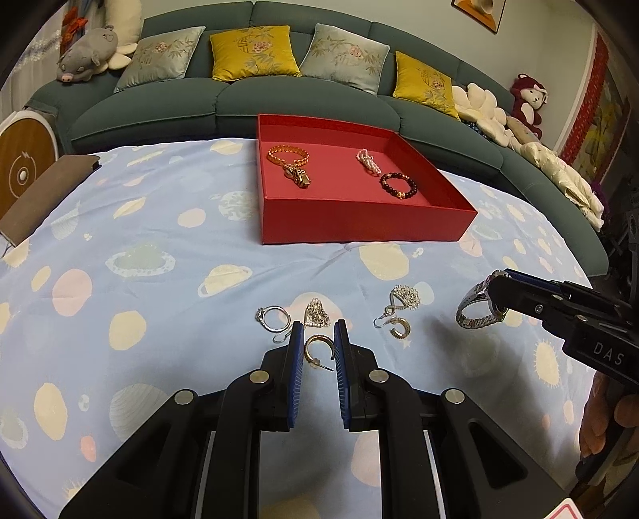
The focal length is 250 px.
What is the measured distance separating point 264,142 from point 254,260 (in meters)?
0.25

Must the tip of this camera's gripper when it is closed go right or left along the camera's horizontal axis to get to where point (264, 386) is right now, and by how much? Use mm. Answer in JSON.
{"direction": "left", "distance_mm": 18}

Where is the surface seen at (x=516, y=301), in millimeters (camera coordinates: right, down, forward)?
(118, 20, 114)

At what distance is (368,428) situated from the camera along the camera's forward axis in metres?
0.07

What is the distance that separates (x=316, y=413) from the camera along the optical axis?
0.13 m

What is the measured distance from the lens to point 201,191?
0.25 m

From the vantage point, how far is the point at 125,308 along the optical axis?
5.68 inches

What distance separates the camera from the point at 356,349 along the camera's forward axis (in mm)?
95

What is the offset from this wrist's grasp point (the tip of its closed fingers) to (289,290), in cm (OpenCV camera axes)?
(-2.4, -1.8, 5.9)

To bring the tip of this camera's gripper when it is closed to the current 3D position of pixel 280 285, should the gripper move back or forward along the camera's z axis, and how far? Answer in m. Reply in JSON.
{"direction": "forward", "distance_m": 0.060}

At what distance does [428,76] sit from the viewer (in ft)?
3.25

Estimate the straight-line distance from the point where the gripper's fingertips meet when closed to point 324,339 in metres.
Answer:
0.04

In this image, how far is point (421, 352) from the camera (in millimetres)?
175

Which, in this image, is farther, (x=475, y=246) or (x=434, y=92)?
(x=434, y=92)

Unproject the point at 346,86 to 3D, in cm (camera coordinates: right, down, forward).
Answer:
(11.7, -82.5, 89.8)

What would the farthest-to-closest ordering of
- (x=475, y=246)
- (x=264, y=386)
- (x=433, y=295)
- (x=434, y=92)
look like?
(x=434, y=92), (x=475, y=246), (x=433, y=295), (x=264, y=386)

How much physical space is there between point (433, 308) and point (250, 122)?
831 millimetres

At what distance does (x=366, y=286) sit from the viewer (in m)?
0.21

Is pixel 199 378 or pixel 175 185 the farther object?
pixel 175 185

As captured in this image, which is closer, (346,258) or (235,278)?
(235,278)

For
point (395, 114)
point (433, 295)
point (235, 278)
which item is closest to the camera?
point (235, 278)

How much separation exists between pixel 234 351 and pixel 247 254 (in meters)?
0.09

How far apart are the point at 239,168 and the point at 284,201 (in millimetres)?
157

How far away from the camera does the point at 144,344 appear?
133mm

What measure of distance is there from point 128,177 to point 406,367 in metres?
0.38

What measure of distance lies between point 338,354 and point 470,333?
16.3 centimetres

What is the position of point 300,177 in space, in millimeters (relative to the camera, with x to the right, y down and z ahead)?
(-24, -108, 279)
